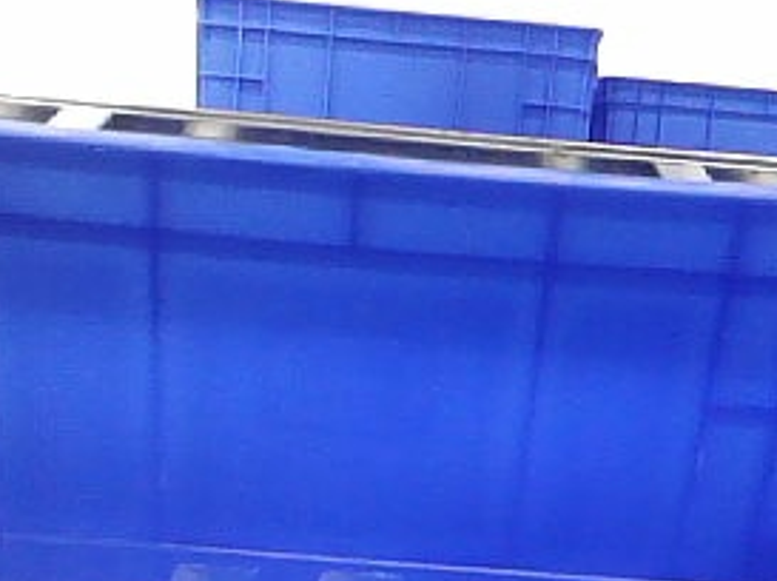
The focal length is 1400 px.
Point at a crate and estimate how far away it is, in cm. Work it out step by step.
Location: (271, 55)
Opposite edges: (198, 49), (592, 86)
Size in the image = √((592 − 198)² + (86 − 49)²) = 396 px
Real size ≈ 43.4 cm
Distance = focal length × real size ÷ size in the image = 1400 × 43.4 ÷ 396 = 153.4 cm
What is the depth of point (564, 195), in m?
0.479
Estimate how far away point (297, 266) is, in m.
0.491
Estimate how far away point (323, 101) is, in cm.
154.4
